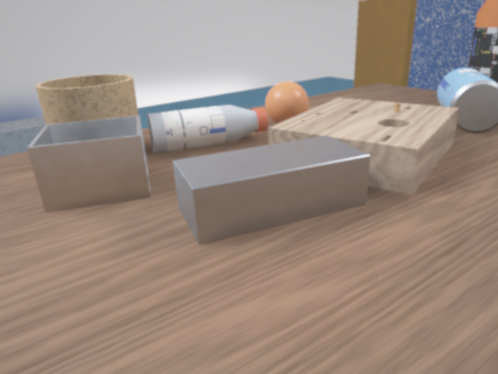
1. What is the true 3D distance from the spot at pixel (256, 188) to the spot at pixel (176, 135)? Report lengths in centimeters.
21 cm
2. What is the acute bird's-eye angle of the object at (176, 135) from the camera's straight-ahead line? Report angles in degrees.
72 degrees
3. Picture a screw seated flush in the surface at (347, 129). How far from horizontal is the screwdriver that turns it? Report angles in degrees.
90 degrees
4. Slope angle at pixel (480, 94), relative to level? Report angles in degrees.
90 degrees
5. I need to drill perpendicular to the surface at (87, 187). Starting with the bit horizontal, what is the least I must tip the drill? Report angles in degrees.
0 degrees
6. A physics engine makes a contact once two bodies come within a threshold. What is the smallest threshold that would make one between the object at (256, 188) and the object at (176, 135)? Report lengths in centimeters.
14 cm
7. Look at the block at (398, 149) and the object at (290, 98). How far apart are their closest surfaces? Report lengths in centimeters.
4 cm
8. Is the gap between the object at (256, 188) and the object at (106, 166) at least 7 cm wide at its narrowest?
No
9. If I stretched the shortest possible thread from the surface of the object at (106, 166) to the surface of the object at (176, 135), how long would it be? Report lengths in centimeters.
3 cm
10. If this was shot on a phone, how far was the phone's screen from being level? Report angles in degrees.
67 degrees
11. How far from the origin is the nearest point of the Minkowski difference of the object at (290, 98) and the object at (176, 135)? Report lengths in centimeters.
3 cm
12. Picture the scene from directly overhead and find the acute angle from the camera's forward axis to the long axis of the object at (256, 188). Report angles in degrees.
69 degrees
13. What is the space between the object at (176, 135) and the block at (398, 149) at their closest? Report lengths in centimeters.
5 cm
